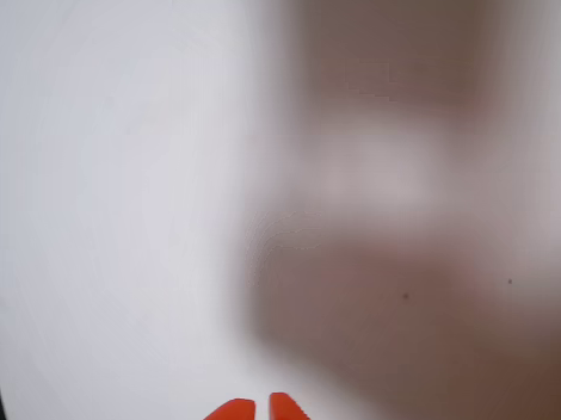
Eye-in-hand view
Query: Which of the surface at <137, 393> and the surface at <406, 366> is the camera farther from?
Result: the surface at <137, 393>
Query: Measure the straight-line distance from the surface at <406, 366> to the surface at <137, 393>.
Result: ~0.126 m
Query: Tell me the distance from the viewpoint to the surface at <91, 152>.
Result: ~0.140 m
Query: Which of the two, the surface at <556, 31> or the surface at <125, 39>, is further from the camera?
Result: the surface at <125, 39>
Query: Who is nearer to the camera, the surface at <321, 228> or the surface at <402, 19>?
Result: the surface at <402, 19>
